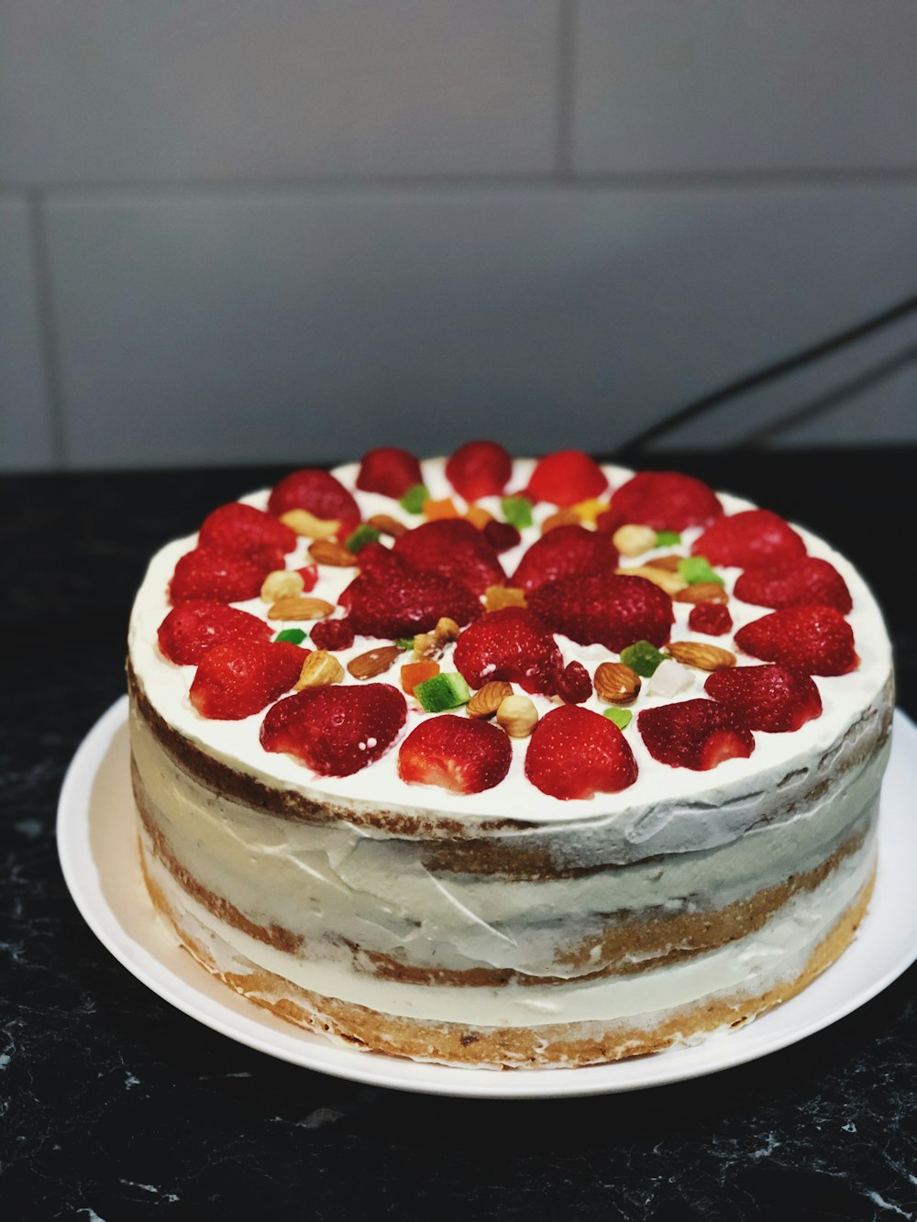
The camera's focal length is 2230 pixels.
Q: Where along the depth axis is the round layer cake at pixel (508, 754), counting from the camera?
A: It's roughly 589 mm from the lens.
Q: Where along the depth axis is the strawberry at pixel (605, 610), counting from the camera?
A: It's roughly 650 mm from the lens.
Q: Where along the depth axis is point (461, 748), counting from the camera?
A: It's roughly 581 mm from the lens.
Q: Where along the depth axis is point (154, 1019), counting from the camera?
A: It's roughly 643 mm from the lens.
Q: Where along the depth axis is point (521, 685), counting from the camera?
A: It's roughly 628 mm from the lens.
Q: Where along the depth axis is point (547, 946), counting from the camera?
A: It's roughly 587 mm from the lens.
